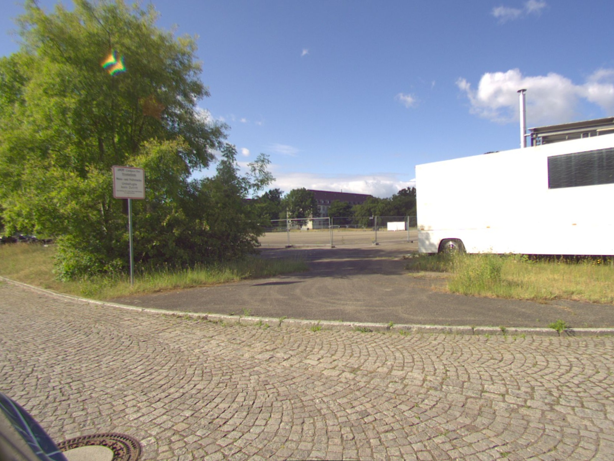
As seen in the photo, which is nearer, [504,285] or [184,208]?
[504,285]

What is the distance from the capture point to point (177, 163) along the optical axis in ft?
36.5

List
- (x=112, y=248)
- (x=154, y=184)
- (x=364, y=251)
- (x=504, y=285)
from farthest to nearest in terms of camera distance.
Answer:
1. (x=364, y=251)
2. (x=154, y=184)
3. (x=112, y=248)
4. (x=504, y=285)

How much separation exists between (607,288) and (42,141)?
47.7ft

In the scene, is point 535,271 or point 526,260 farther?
point 526,260

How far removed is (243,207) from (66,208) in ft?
18.4

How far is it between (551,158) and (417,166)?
4.51 meters

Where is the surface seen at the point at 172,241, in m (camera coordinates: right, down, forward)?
(-3.80, 0.29, 11.09)

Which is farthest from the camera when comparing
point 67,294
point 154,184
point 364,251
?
point 364,251

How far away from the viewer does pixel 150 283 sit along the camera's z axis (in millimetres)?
10044

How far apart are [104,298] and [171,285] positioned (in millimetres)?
1543

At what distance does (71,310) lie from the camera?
808 centimetres

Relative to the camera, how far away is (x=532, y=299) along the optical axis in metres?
6.88

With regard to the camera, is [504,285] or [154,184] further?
[154,184]

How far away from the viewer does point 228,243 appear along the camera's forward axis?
1270 centimetres

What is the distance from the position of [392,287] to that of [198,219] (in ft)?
23.0

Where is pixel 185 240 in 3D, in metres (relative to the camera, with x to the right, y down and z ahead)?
(-3.83, 0.32, 12.32)

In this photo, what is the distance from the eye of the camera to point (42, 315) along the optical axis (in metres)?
7.52

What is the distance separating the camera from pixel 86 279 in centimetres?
1045

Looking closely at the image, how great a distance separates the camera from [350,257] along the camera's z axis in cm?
1856

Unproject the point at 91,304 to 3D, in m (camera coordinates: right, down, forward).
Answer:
(-4.60, 1.53, 8.46)

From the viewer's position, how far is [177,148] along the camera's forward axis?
10.6 metres

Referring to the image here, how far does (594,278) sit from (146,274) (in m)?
11.1
